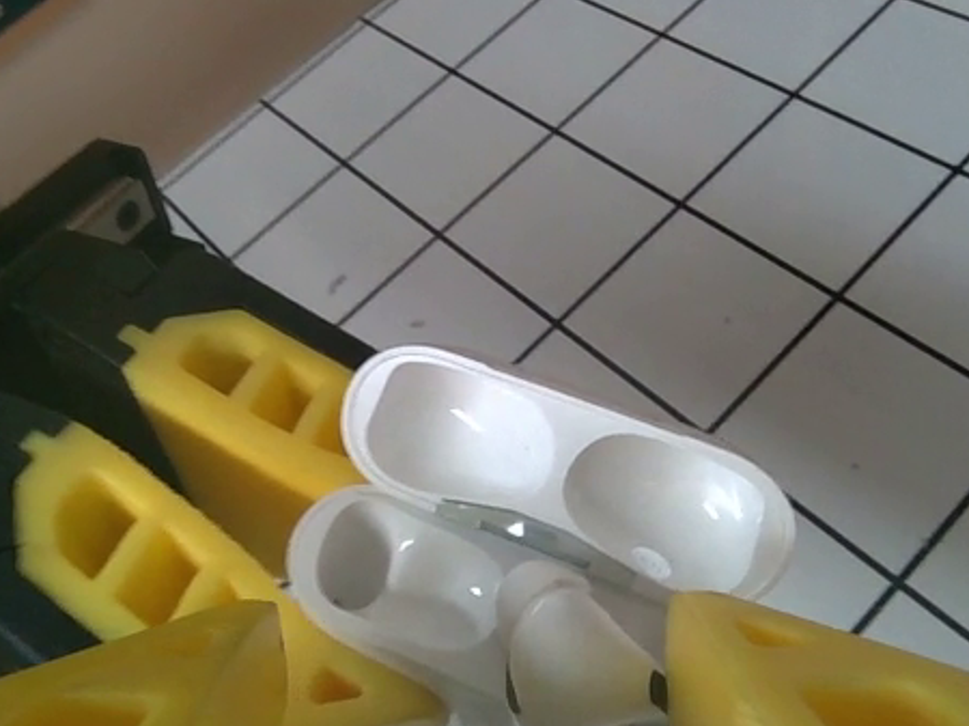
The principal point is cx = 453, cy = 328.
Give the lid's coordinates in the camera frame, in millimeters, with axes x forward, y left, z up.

115, 1, -13

